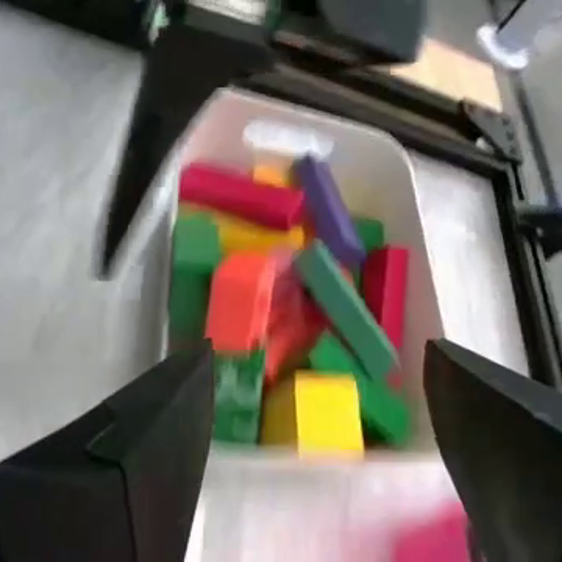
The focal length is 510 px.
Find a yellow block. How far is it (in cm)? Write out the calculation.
Pixel: (313, 422)
Opposite edges: (312, 372), (312, 453)
Span in pixels = 453 − 372 = 81 px
Physical span ≈ 3.4 cm
Depth = focal length × physical span ÷ span in pixels = 510 × 3.4 ÷ 81 = 21.4 cm
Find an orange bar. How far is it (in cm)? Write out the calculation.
Pixel: (245, 272)
Opposite edges: (232, 352), (247, 253)
Span in pixels = √((247 − 232)² + (352 − 253)²) = 100 px
Physical span ≈ 4.3 cm
Depth = focal length × physical span ÷ span in pixels = 510 × 4.3 ÷ 100 = 21.9 cm
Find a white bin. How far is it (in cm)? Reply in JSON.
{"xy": [250, 127], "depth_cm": 30.1}
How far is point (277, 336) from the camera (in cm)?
27.1
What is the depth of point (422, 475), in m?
0.305
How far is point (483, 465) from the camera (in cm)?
8.2
